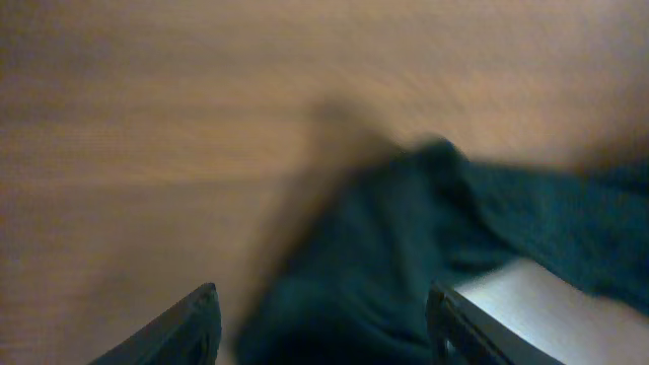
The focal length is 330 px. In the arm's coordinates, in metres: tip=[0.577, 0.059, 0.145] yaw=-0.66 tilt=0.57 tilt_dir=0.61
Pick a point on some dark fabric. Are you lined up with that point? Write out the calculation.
Dark fabric: pixel (438, 216)
Where the gripper would land: (285, 245)
Error right in the picture ~ 0.122 m
Error up in the picture ~ 0.022 m
Picture right, in the arm's axes = (cos(yaw), sin(yaw)) = (cos(-0.66), sin(-0.66)) = (0.790, -0.613)
Picture up, in the arm's axes = (-sin(yaw), cos(yaw)) = (0.613, 0.790)
Move = error right * picture right + error up * picture up = 0.122 * (0.790, -0.613) + 0.022 * (0.613, 0.790) = (0.110, -0.057) m
Goal = tip + move = (0.577, 0.059) + (0.110, -0.057) = (0.687, 0.002) m
Distance to move = sqrt(0.110**2 + (-0.057)**2) = 0.124 m
Lined up (within 0.02 m)? 0.124 >= 0.02, so no
